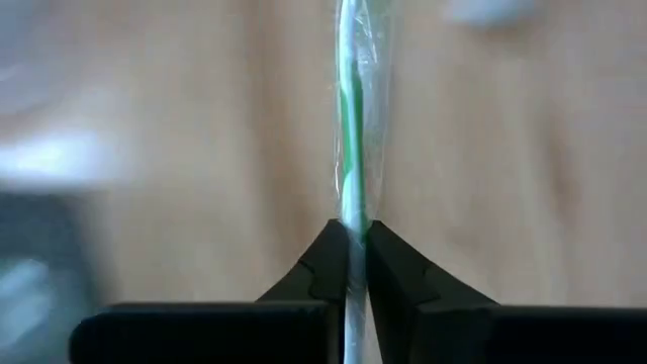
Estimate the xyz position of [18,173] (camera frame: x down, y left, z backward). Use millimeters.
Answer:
(-8, 224, -237)

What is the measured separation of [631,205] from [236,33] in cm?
25.1

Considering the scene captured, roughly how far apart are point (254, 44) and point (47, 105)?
0.160 metres

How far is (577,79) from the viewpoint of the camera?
17.9 centimetres

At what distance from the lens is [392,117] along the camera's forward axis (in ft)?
0.640

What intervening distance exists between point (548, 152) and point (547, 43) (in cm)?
6.1

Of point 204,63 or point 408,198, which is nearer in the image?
point 408,198

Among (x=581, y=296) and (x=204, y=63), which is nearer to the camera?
(x=581, y=296)

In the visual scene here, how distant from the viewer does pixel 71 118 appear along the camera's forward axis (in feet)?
0.756

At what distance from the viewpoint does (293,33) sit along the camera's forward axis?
205mm

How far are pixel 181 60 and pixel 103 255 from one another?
0.145 meters

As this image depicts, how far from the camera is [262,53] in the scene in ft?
0.684

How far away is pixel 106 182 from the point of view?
0.226 meters

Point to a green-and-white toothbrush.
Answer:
(352, 152)

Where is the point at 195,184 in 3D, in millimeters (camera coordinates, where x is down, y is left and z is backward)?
(0, 86, -215)

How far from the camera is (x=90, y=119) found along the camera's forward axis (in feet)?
0.748

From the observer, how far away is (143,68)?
22.2 cm
